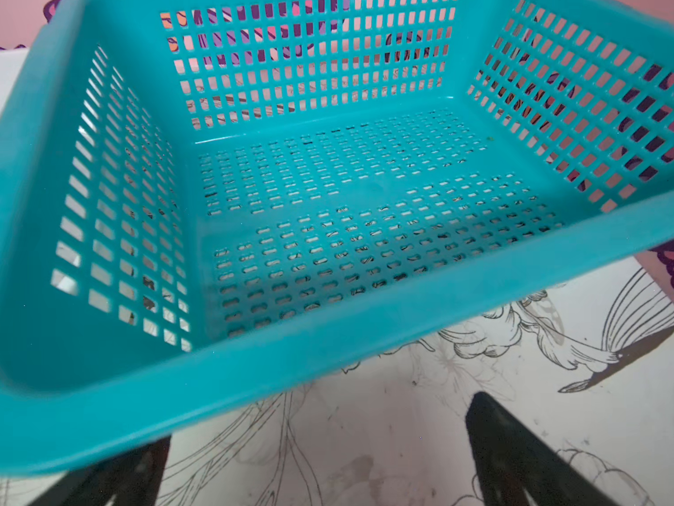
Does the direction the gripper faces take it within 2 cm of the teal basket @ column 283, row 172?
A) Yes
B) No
B) No
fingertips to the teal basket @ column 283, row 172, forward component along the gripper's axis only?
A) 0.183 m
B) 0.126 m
A) 0.183 m
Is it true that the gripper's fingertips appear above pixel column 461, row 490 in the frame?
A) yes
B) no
A) yes
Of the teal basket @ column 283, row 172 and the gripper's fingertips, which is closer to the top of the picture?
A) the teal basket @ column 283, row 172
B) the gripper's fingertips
A) the teal basket @ column 283, row 172
